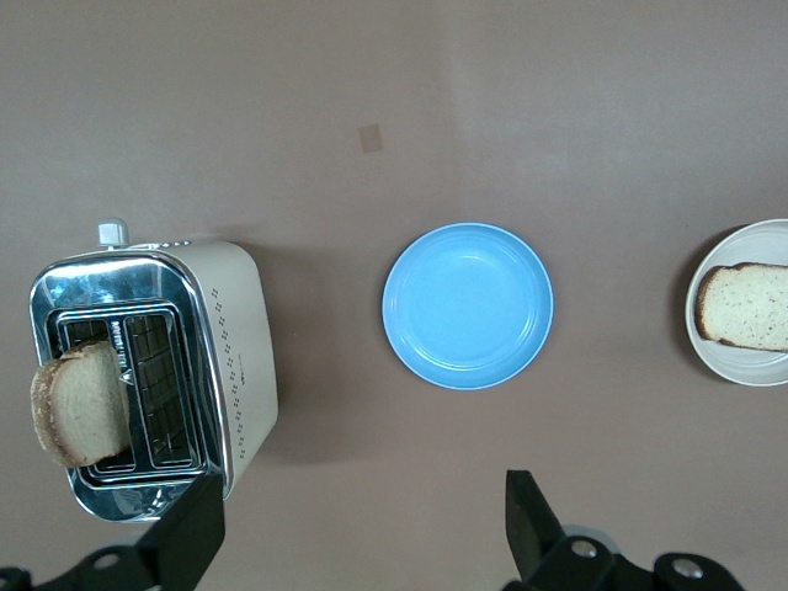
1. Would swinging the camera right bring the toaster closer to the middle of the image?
no
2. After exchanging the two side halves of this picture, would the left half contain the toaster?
no
